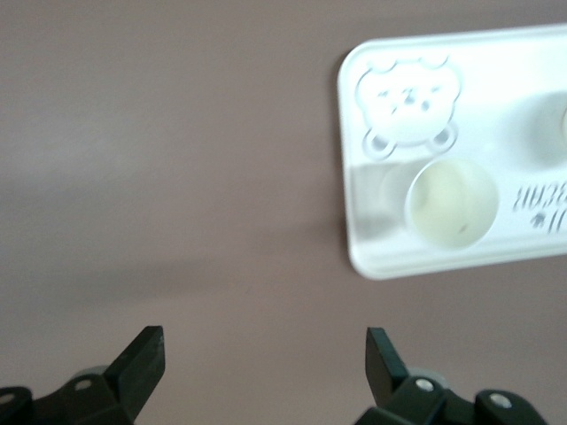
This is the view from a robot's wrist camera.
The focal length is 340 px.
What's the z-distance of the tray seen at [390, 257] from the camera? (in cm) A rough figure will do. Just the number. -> 35
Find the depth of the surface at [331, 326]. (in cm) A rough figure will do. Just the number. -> 36
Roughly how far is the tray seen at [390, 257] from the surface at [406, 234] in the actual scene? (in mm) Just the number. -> 28
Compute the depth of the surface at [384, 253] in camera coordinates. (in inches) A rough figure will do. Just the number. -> 14
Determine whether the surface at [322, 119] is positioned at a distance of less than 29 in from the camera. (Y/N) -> Y
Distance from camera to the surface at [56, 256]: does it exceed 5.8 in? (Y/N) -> Y
